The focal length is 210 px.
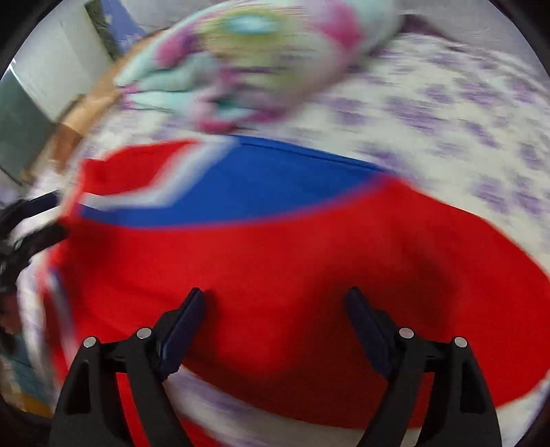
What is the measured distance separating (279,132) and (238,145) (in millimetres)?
38

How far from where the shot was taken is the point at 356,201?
0.468 feet

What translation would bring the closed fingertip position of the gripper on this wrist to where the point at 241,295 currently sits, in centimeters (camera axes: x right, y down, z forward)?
(-2.3, 0.3, 0.2)

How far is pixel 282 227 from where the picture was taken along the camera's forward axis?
0.469 feet

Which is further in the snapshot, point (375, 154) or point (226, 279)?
point (375, 154)

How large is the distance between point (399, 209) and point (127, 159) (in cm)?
28.4

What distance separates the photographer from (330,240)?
0.446ft

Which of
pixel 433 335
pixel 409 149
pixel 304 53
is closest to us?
pixel 433 335

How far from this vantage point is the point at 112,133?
30.2 cm

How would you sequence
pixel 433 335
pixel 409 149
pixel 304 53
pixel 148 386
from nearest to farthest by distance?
pixel 148 386 < pixel 433 335 < pixel 304 53 < pixel 409 149

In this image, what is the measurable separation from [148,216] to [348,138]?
19.5 centimetres

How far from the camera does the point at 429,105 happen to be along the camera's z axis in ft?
0.588

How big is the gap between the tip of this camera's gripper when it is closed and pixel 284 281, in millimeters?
9

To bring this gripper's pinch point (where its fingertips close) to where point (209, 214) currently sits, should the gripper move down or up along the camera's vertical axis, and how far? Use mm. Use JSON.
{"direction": "up", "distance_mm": 51}

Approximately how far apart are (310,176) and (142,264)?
0.499ft

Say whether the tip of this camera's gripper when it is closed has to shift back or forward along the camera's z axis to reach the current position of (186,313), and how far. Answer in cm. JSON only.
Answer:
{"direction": "back", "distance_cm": 3.5}

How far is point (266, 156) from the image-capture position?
0.161 m

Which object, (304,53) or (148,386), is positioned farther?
(304,53)

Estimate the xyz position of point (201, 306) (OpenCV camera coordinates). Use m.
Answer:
(-0.044, 0.043, 0.116)

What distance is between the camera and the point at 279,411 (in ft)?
0.329

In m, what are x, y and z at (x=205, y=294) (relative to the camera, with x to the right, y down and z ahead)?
(-0.047, 0.041, 0.135)

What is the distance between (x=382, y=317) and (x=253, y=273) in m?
0.082

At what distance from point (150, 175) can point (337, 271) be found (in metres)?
0.190

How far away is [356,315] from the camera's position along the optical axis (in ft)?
0.333

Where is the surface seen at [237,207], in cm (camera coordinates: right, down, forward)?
(-2.7, -2.0, 15.2)

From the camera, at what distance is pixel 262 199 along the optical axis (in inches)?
5.94

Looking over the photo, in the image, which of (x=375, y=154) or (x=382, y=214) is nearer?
(x=382, y=214)
